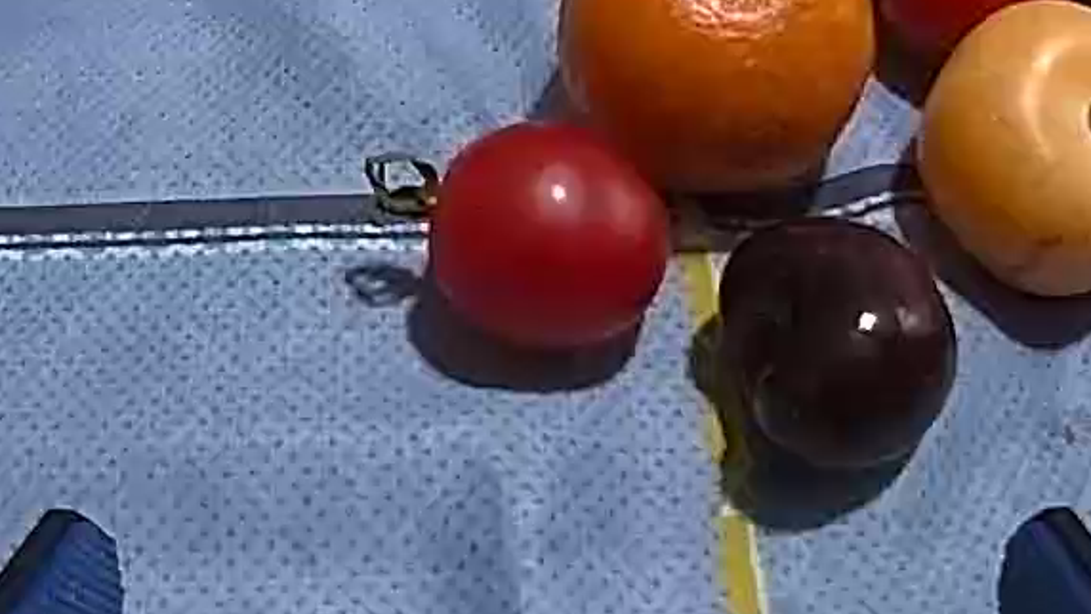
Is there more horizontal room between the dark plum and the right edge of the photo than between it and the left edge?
No.
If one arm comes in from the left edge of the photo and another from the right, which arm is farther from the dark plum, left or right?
Left.
